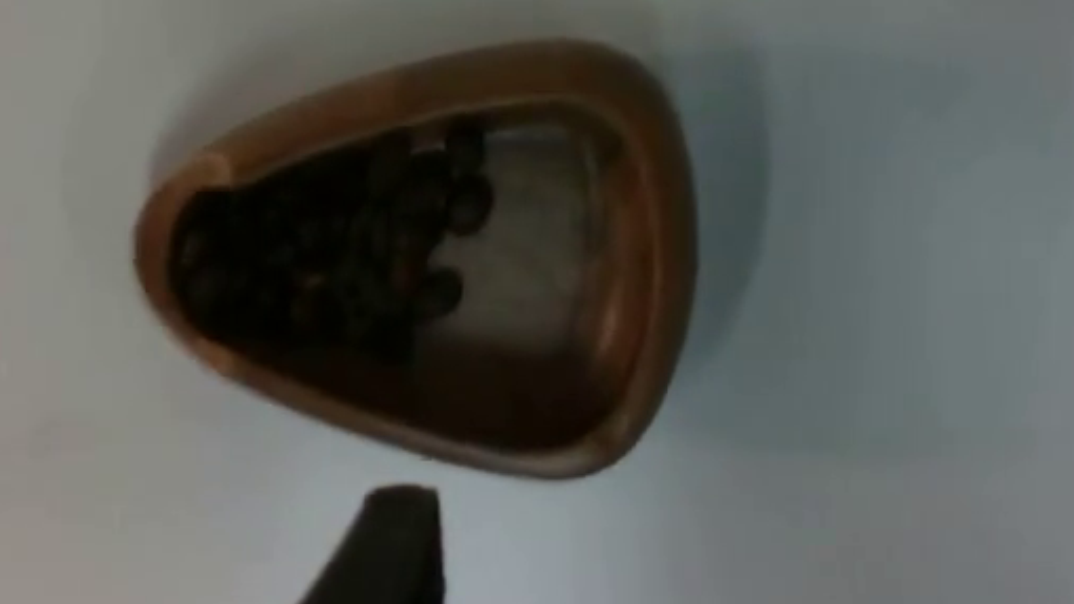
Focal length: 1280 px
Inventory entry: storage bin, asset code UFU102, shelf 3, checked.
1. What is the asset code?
UFU102
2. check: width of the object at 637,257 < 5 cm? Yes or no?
No.
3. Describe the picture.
A dim, blurry view shows a brown, rounded-triangular container partly filled with small dark round items on a pale surface, with a dark shape at the bottom edge.
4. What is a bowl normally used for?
Holding food or small items.
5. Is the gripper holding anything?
No, it doesn't appear to be holding or touching anything.
